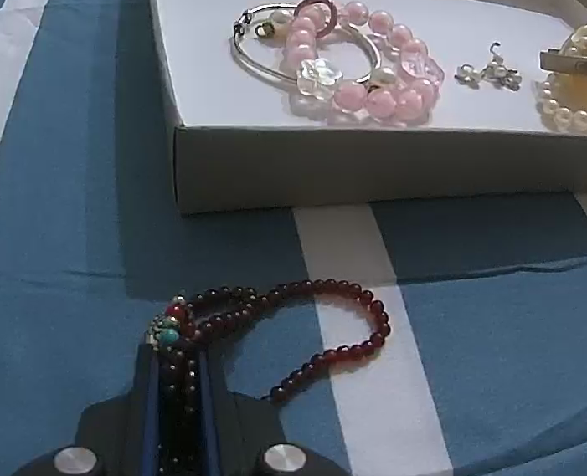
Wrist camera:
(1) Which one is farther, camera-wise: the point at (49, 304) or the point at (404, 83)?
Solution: point at (404, 83)
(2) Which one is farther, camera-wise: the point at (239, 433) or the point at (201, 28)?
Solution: point at (201, 28)
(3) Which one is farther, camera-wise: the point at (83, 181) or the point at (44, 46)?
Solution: point at (44, 46)
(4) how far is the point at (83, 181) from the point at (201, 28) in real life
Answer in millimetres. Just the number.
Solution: 112
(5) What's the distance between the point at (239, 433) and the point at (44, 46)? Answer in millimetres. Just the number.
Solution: 207
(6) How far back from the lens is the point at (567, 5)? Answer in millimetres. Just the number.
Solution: 339
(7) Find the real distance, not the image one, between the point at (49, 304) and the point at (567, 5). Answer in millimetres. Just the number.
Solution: 413
